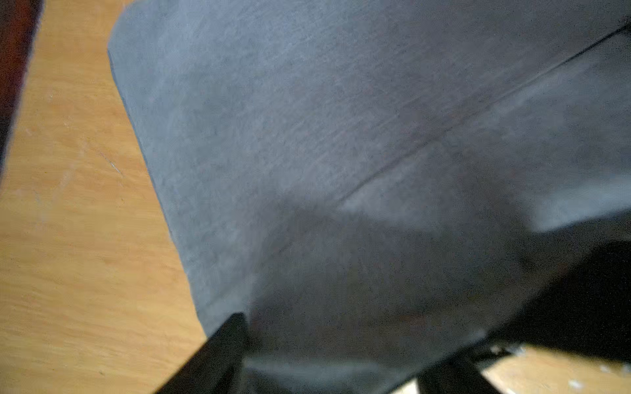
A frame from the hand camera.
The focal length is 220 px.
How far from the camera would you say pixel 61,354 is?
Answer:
0.189 m
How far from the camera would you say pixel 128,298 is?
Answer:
0.184 m
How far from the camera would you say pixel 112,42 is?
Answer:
0.179 m
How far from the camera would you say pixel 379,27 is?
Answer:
0.121 m
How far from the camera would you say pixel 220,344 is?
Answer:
0.076 m
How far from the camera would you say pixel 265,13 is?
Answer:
0.130 m
